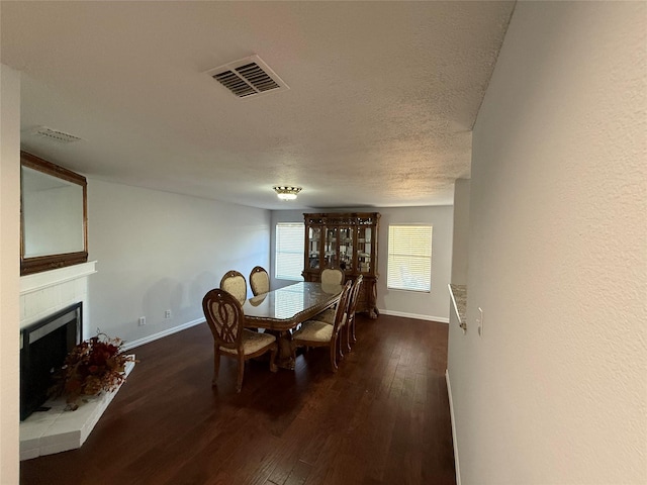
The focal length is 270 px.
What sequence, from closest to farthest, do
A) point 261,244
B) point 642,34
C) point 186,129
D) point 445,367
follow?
1. point 642,34
2. point 186,129
3. point 445,367
4. point 261,244

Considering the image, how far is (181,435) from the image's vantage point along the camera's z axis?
2086 mm

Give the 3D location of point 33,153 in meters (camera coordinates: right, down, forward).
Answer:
(-2.35, -0.72, 2.21)

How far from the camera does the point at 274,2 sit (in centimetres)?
74

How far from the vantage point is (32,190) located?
2.16 meters

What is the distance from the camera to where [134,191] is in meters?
3.68

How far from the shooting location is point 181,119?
58.5 inches

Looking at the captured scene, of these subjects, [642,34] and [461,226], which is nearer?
[642,34]

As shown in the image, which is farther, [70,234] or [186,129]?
[70,234]

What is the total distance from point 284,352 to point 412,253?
3201 mm

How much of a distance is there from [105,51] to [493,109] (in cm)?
143

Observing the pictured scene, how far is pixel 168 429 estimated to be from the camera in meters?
2.15

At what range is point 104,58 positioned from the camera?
992 mm

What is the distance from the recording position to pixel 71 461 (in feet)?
6.00

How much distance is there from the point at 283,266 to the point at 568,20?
621cm

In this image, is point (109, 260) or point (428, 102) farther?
point (109, 260)

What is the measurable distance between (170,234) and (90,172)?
1507 millimetres

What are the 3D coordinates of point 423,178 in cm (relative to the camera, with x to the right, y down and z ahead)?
(103, -67, 284)

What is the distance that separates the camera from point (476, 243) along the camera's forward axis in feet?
4.58

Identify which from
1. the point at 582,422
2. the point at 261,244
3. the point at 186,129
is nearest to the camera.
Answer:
the point at 582,422

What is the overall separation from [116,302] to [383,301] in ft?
14.4

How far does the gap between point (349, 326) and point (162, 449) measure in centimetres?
251

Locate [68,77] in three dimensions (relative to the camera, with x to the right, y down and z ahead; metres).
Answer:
(-1.05, -0.68, 1.12)
